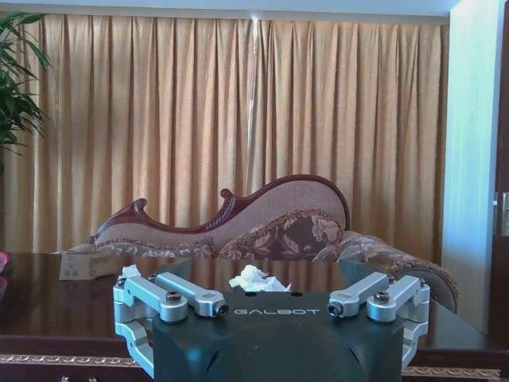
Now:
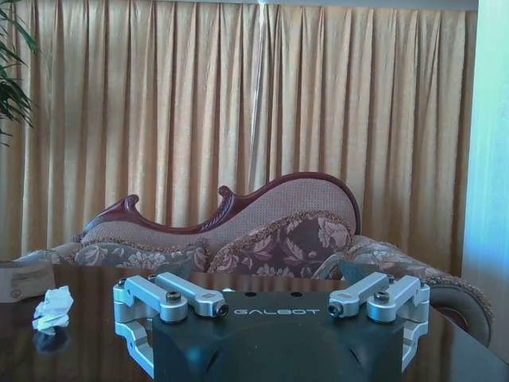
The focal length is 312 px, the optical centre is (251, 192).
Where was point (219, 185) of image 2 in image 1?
[220, 187]
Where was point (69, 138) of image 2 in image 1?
[76, 146]
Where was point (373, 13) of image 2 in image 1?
[357, 27]
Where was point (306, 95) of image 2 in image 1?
[298, 103]
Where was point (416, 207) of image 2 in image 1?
[400, 204]
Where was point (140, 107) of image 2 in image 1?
[143, 117]
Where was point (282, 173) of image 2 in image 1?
[277, 176]
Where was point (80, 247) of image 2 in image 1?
[96, 247]
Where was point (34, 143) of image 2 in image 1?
[43, 152]
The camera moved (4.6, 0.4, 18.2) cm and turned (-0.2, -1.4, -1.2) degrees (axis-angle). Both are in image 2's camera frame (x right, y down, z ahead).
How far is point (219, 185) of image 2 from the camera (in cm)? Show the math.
In image 1: (220, 187)
Lens distortion: small
With the camera's turn undone = (220, 187) rotated by (0.2, 1.4, 1.2) degrees = (228, 185)
Disparity in x = 228 - 219 = 9 px, too small to triangulate
Estimated depth ~ 236.1 cm
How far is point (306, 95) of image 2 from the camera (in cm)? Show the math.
In image 1: (298, 103)
Lens distortion: small
With the camera's turn undone = (298, 103) rotated by (0.2, 1.4, 1.2) degrees = (308, 103)
Disparity in y = 103 - 95 = 8 px, too small to triangulate
Estimated depth ~ 237.0 cm
